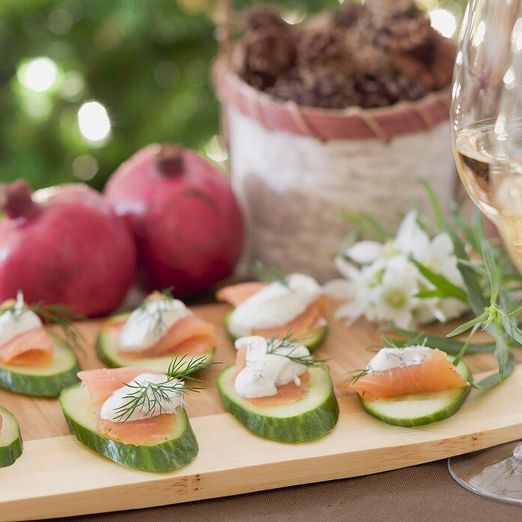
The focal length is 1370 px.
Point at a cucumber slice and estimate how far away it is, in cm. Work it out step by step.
Pixel: (122, 450)
Edge pixels: (60, 405), (191, 460)
Span in the image = √((191 - 60)² + (460 - 405)²) = 142 px
Physical span ≈ 6.2 cm
Depth = focal length · physical span / span in the image = 1370 · 6.2 / 142 = 59.8 cm
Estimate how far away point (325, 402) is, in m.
0.615
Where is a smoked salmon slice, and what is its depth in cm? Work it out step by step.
Pixel: (408, 379)
Edge pixels: (345, 389), (457, 372)
Span in the image = √((457 - 345)² + (389 - 372)²) = 113 px
Physical span ≈ 5.2 cm
Depth = focal length · physical span / span in the image = 1370 · 5.2 / 113 = 63.0 cm
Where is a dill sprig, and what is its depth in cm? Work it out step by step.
Pixel: (161, 389)
Edge pixels: (115, 417), (208, 360)
Span in the image = √((208 - 115)² + (417 - 360)²) = 109 px
Physical span ≈ 4.8 cm
Depth = focal length · physical span / span in the image = 1370 · 4.8 / 109 = 60.3 cm
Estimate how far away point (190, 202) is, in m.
0.788
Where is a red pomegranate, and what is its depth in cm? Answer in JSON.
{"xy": [58, 249], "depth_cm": 74.7}
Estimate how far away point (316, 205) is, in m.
0.796
